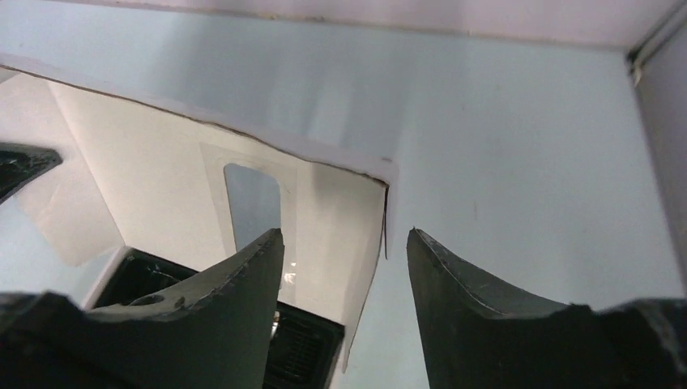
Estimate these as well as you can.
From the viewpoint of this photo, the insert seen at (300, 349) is 34 cm away.
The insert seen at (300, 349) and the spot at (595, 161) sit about 46 cm from each other.
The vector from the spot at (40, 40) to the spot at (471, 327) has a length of 81 cm.
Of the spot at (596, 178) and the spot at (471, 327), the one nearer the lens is the spot at (471, 327).
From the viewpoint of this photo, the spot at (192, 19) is 61 cm away.
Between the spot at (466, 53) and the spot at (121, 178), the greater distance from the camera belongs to the spot at (466, 53).
